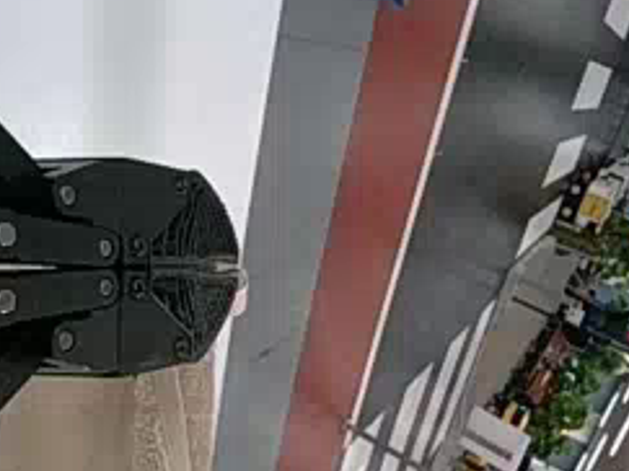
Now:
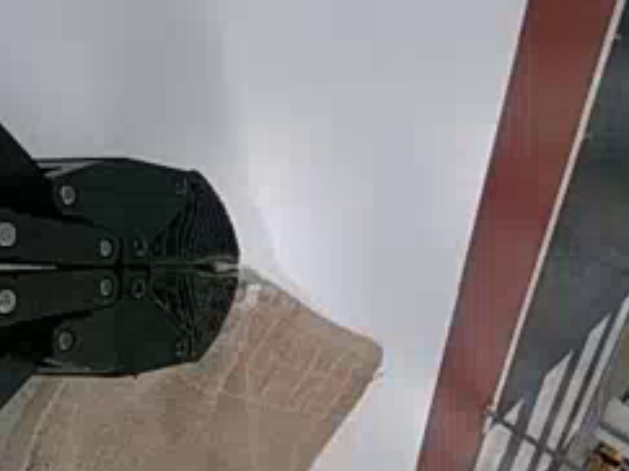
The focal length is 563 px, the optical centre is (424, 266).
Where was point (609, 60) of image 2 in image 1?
[457, 82]
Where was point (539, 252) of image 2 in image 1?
[395, 264]
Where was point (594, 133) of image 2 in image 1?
[445, 148]
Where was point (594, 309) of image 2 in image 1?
[452, 321]
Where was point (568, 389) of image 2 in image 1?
[430, 400]
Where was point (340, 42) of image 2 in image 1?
[50, 20]
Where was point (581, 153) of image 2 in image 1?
[433, 169]
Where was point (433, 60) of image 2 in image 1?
[177, 51]
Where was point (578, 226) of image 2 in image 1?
[434, 239]
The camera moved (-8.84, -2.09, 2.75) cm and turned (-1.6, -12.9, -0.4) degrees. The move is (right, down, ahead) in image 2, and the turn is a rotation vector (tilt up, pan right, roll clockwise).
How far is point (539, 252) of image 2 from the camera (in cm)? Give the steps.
Same point in image 1: (395, 264)
Lens distortion: small
Without the rotation = (395, 264) rotated by (1.6, 12.9, 0.4) degrees = (523, 248)
Parallax in x = 523 - 539 = -16 px
Pixels from centre = 523 - 424 = 99 px
Depth = (focal length × move right - pixels from centre × move ahead) / parallax = (563 × (-8.84) - 99 × 2.75) / (-16) = (-4976.92 - 272.25) / (-16) = -5249.17 / (-16) = 328.1 cm
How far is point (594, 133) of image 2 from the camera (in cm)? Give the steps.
Same point in image 1: (445, 148)
Lens distortion: small
Without the rotation = (445, 148) rotated by (1.6, 12.9, 0.4) degrees = (577, 128)
Parallax in x = 577 - 594 = -17 px
Pixels from centre = 577 - 424 = 153 px
Depth = (focal length × move right - pixels from centre × move ahead) / parallax = (563 × (-8.84) - 153 × 2.75) / (-17) = (-4976.92 - 420.75) / (-17) = -5397.67 / (-17) = 317.5 cm
